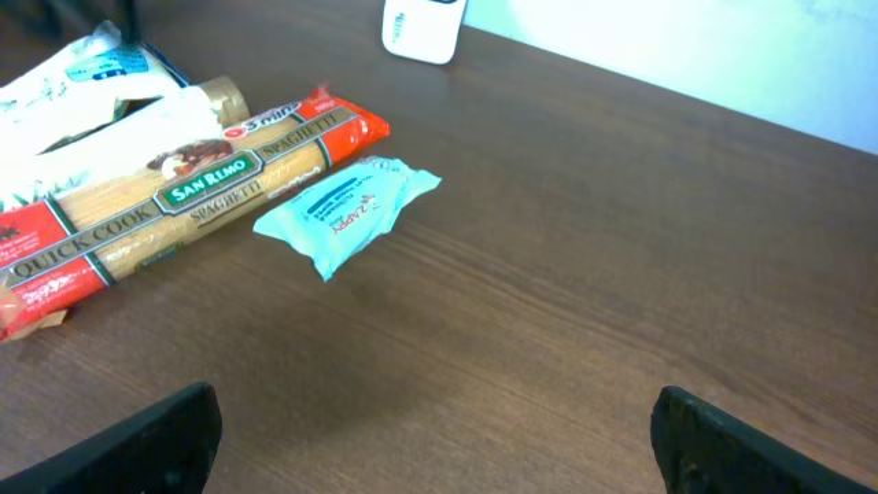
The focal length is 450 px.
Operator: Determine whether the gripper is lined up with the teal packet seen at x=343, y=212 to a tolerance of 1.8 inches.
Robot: No
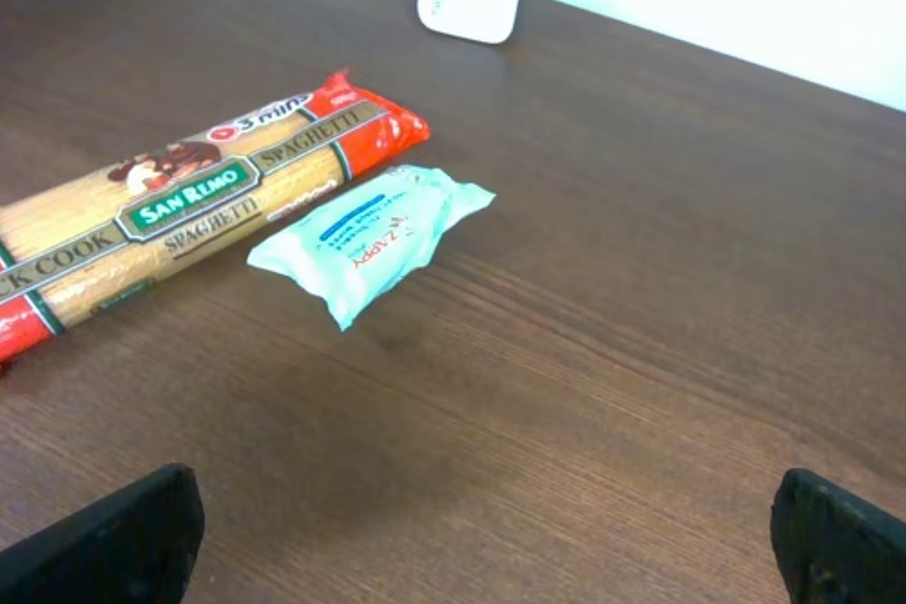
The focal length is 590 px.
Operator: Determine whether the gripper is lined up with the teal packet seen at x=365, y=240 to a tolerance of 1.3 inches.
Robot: No
